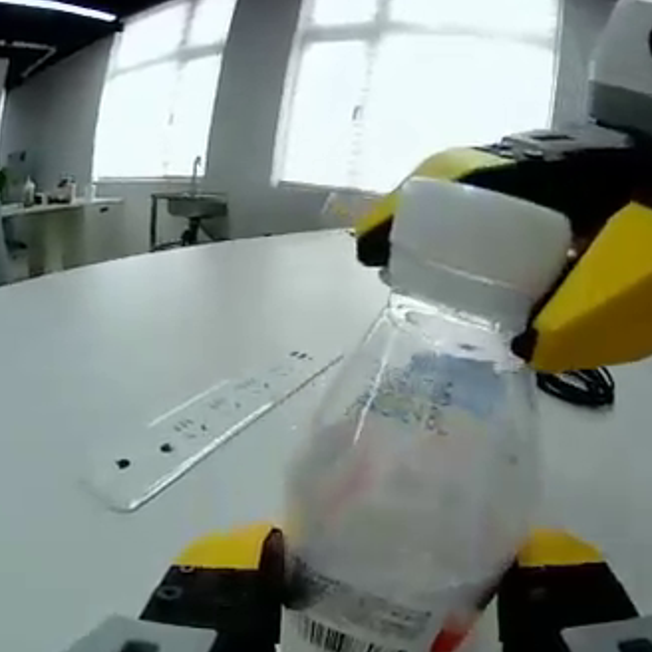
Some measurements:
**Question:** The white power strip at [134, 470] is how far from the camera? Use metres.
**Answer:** 0.219 m.

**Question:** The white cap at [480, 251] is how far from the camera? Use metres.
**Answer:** 0.064 m.

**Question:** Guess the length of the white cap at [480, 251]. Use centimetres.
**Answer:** I'd say 3.0 cm.

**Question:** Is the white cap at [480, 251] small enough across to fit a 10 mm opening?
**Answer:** No

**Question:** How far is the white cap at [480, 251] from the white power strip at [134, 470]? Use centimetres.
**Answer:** Around 25.1 cm, point to point.

